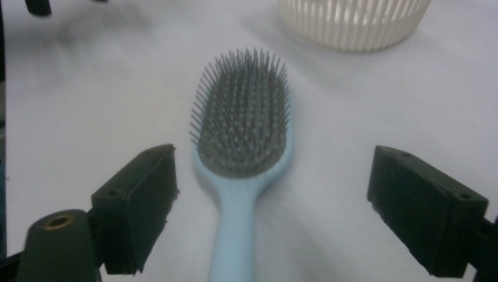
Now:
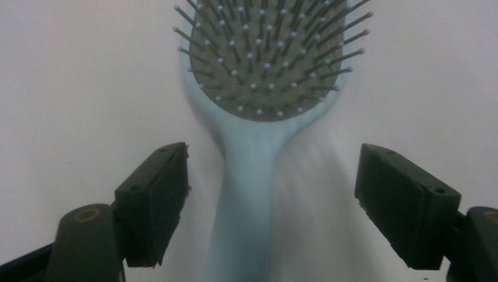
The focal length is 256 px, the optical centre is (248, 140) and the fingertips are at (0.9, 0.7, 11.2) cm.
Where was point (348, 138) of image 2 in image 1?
[308, 190]
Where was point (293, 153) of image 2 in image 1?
[269, 205]
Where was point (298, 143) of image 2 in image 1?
[272, 198]
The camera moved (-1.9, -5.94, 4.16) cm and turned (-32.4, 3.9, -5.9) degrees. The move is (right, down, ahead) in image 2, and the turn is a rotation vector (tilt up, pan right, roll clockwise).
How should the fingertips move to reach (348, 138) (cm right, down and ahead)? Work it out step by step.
In image 1: (308, 190)
Lens distortion: small
Without the rotation = (308, 190) rotated by (32.4, -3.9, 5.9) degrees = (294, 46)
Parallax in y = 46 − 138 = -92 px
Pixels from centre = 46 − 140 = -94 px
Depth = (focal length × move down − pixels from centre × move ahead) / parallax = (256 × (-5.94) − (-94) × 4.16) / (-92) = (-1520.64 − (-391.04)) / (-92) = -1129.6 / (-92) = 12.3 cm
Right of the camera = (x − centre x) × depth / focal length = (348 − 248) × 12.3 / 256 = 4.8 cm
Down from the camera = (y − centre y) × depth / focal length = (138 − 140) × 12.3 / 256 = -0.1 cm
From the fingertips = (right, down, depth) − fingertips = (4.8, -0.1, 12.3) − (0.9, 0.7, 11.2) = (3.9, -0.8, 1.1) cm
Would closing now pinch that exact spot? maybe
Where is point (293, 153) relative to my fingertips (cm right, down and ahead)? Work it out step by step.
In image 1: (269, 205)
Lens distortion: small
Without the rotation = (269, 205) rotated by (32.4, -3.9, 5.9) degrees = (252, 57)
Parallax in y = 57 − 153 = -96 px
Pixels from centre = 57 − 140 = -83 px
Depth = (focal length × move down − pixels from centre × move ahead) / parallax = (256 × (-5.94) − (-83) × 4.16) / (-96) = (-1520.64 − (-345.28)) / (-96) = -1175.36 / (-96) = 12.2 cm
Right of the camera = (x − centre x) × depth / focal length = (293 − 248) × 12.2 / 256 = 2.1 cm
Down from the camera = (y − centre y) × depth / focal length = (153 − 140) × 12.2 / 256 = 0.6 cm
From the fingertips = (right, down, depth) − fingertips = (2.1, 0.6, 12.2) − (0.9, 0.7, 11.2) = (1.2, -0.1, 1.0) cm
Would closing now pinch that exact spot? maybe
